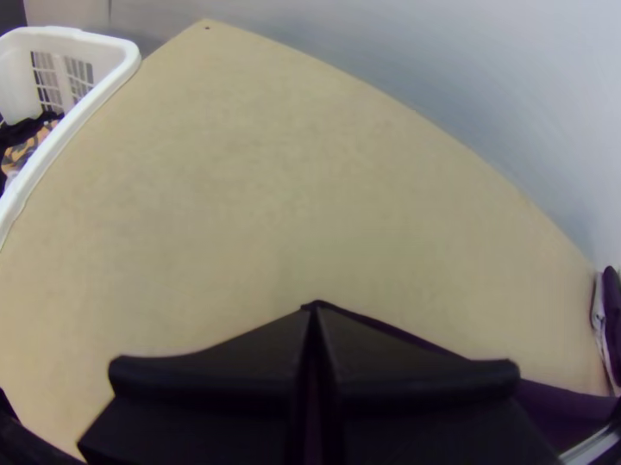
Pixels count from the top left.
1. Let me know the depth of point (88, 51). (in m) No need to be exact. Leave out the unit.
0.26
2. Let me know the depth of point (101, 134). (in m) No need to be exact. Leave out the unit.
0.22
3. Let me know the depth of point (498, 182). (in m) No need to be exact. Leave out the unit.
0.40
4. Let me know the depth of point (396, 250). (in m) No need to be exact. Leave out the unit.
0.28
5. Let me know the depth of point (318, 263). (in m) No need to be exact. Leave out the unit.
0.24
6. Let me know the depth of point (64, 325). (in m) No need to be exact. Leave out the unit.
0.15
